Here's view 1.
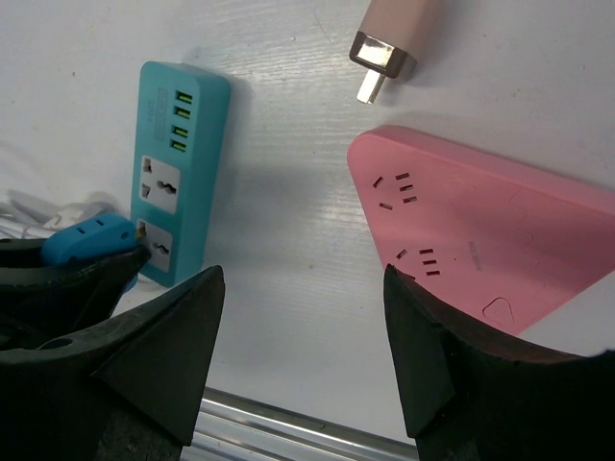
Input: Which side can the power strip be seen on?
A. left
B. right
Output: A
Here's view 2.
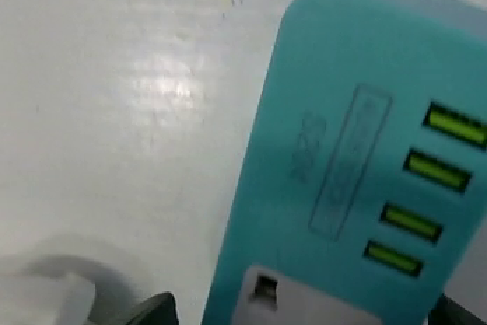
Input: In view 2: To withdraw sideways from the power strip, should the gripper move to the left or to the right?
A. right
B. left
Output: B
